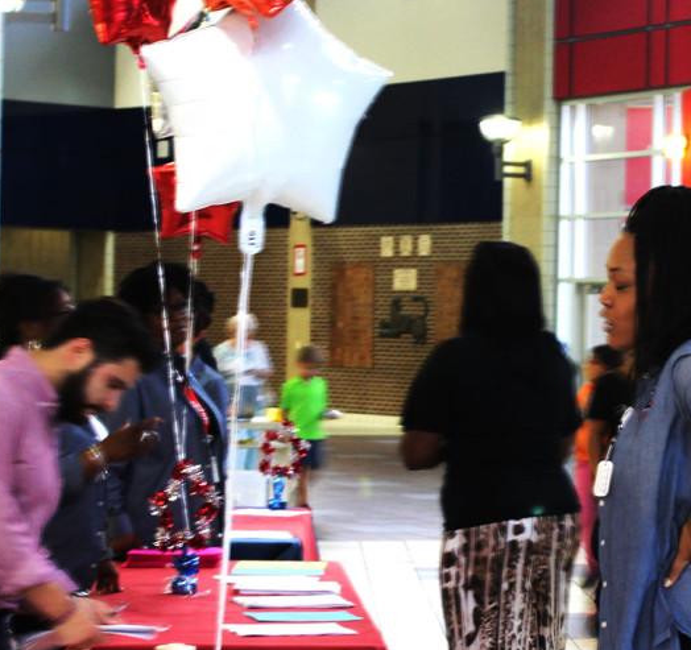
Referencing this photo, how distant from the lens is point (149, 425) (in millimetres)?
3908

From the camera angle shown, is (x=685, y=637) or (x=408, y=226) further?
(x=408, y=226)

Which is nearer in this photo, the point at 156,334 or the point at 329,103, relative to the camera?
the point at 329,103

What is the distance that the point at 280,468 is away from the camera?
583 centimetres

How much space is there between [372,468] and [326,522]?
4.54 meters

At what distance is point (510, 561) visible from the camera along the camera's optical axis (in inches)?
155

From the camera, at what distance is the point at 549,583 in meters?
3.97

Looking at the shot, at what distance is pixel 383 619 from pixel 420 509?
200 inches

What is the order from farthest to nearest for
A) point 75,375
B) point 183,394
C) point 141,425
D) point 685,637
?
point 183,394, point 141,425, point 75,375, point 685,637

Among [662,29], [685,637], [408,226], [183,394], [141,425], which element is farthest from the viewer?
[408,226]

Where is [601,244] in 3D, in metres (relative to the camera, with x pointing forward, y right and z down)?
(17.77, 2.78, -0.87)

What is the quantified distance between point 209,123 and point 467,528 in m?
1.30

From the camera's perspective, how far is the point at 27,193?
2305 cm

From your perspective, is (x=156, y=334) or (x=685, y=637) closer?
(x=685, y=637)

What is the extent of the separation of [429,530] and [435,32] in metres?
10.2

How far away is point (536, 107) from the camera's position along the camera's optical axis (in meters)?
18.2

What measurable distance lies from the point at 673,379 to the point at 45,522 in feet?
4.70

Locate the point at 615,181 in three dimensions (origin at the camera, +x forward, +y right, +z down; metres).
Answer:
(17.73, 2.92, -1.56)

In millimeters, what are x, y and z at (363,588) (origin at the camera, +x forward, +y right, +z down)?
(8622, 94, 1399)

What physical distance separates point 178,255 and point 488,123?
25.6ft

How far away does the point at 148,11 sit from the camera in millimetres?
6845

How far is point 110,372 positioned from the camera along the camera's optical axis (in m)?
3.32

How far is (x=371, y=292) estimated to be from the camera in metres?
22.2
